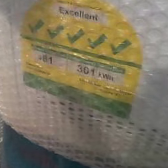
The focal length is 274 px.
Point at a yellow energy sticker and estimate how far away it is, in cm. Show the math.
Position in the image: (79, 49)
Edge pixels: (22, 27), (141, 67)
Apparent size = √((141 - 22)² + (67 - 27)²) = 126 px
Actual size ≈ 8.0 cm
Distance = focal length × actual size / apparent size = 274 × 8.0 / 126 = 17.4 cm
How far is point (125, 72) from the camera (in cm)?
16.4
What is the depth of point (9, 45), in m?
0.198
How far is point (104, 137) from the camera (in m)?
0.206
